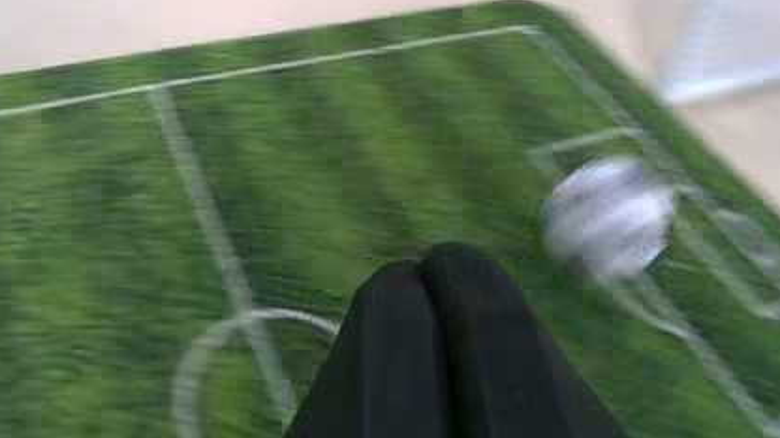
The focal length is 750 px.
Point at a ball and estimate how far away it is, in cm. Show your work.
Pixel: (609, 215)
Edge pixels: (569, 175), (655, 262)
Span in pixels = sqrt((655 - 569)^2 + (262 - 175)^2) = 122 px
Real span ≈ 2.5 cm
Depth = focal length * real span / span in pixels = 750 * 2.5 / 122 = 15.4 cm
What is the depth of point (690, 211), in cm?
17.1
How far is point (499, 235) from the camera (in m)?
0.158
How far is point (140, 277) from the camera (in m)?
0.140
